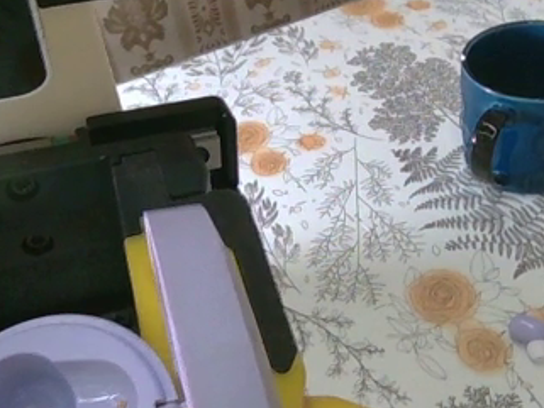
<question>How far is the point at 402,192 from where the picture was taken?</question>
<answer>47 cm</answer>
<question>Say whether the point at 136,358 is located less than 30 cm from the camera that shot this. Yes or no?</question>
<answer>yes</answer>
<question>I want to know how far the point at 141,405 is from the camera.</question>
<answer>10 cm</answer>
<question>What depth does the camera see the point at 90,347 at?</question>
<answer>11 cm</answer>
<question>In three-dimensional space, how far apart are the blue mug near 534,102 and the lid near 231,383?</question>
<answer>36 cm</answer>
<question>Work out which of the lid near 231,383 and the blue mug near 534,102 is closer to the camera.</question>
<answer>the lid</answer>
